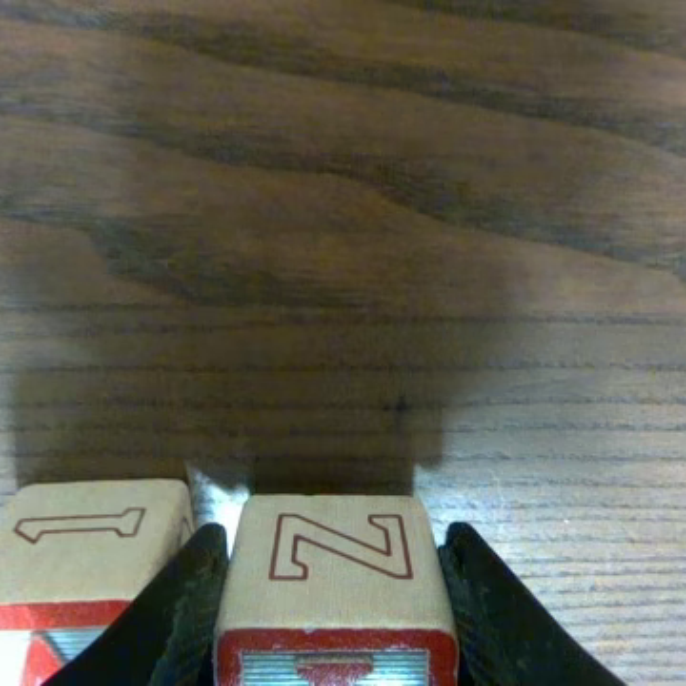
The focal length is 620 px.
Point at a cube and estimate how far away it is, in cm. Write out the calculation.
Pixel: (334, 610)
Opposite edges: (225, 590), (444, 590)
Apparent size = 444 - 225 = 219 px
True size: about 2.8 cm
Depth = focal length * true size / apparent size = 620 * 2.8 / 219 = 7.9 cm
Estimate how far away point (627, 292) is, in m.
0.100
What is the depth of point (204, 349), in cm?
9.9
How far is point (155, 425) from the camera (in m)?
0.103
